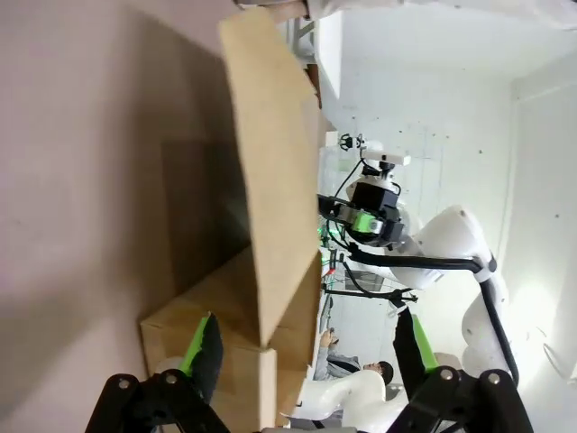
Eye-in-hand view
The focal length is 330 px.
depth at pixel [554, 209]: 1.97 meters
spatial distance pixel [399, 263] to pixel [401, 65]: 2.87 meters
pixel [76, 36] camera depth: 0.12 meters
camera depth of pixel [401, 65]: 2.76 meters
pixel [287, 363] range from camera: 0.43 meters
